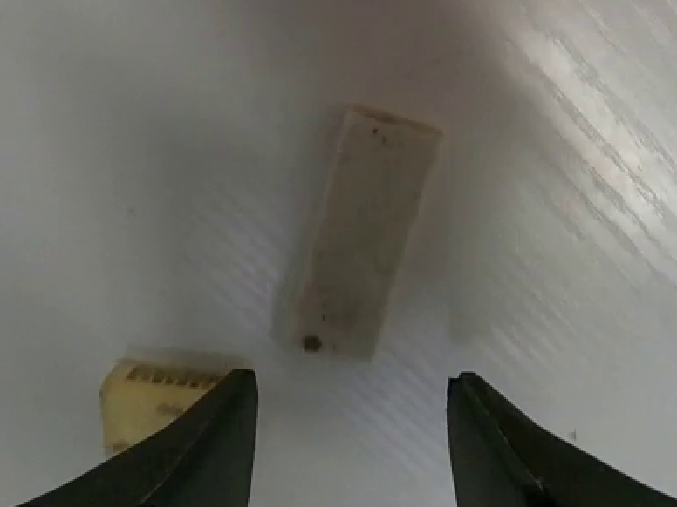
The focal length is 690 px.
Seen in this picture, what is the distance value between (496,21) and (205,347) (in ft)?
0.323

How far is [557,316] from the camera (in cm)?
15.3

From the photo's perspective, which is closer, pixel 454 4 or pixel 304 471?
pixel 454 4

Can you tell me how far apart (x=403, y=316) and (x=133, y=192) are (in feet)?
0.221

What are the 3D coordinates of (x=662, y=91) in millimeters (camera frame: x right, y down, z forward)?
(64, -32, 135)

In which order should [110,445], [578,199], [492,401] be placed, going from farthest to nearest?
[110,445], [578,199], [492,401]

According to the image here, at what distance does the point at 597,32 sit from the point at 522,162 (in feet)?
0.094

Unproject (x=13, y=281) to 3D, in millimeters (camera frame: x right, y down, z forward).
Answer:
(-79, 7, 168)

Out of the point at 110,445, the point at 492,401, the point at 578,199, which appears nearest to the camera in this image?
the point at 492,401

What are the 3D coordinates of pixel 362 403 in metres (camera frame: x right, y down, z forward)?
(0.006, 0.037, 0.167)

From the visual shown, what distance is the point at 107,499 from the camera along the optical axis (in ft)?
0.262

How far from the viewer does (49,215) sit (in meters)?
0.161

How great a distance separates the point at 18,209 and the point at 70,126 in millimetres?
25

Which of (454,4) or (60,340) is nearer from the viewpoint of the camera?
(454,4)

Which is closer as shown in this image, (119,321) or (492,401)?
(492,401)

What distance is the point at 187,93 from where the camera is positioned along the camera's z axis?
14.8cm

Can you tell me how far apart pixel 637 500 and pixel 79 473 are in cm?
15.5

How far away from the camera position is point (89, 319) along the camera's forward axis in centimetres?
16.9

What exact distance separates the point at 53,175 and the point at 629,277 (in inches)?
5.14

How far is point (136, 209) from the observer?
0.158 m

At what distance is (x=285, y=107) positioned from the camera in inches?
5.75

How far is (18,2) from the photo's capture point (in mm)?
146

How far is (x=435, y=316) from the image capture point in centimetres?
15.7
